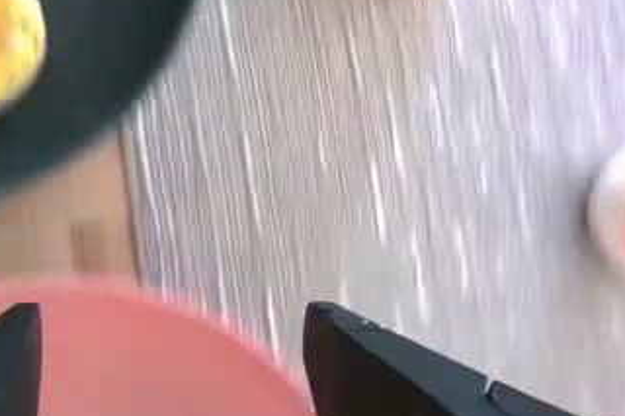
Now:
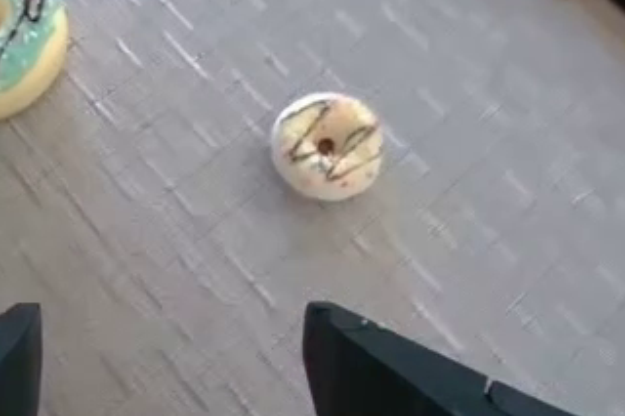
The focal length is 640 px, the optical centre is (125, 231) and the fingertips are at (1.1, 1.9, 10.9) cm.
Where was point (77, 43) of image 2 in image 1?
out of view
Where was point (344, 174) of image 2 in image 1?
out of view
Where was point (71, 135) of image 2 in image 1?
[416, 36]
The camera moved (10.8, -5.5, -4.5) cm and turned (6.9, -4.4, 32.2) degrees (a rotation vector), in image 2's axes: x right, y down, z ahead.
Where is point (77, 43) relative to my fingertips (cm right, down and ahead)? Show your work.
Match in image 1: out of view, so can't triangulate
Depth by eye: about 30.8 cm
Right of the camera = (x - centre x) * depth / focal length = (77 - 125) * 30.8 / 640 = -2.3 cm
Down from the camera = (y - centre y) * depth / focal length = (43 - 231) * 30.8 / 640 = -9.0 cm
Offset = (right, down, depth) - fingertips = (-2.3, -9.0, 30.8) - (1.1, 1.9, 10.9) = (-3.4, -10.9, 19.9) cm
Between the fingers? no
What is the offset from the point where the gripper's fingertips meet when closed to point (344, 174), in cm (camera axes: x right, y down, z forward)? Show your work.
Match in image 1: out of view, so can't triangulate
Depth by eye: about 27.0 cm
Right of the camera = (x - centre x) * depth / focal length = (344 - 125) * 27.0 / 640 = 9.2 cm
Down from the camera = (y - centre y) * depth / focal length = (174 - 231) * 27.0 / 640 = -2.4 cm
Offset = (right, down, depth) - fingertips = (9.2, -2.4, 27.0) - (1.1, 1.9, 10.9) = (8.1, -4.3, 16.1) cm
Between the fingers? no
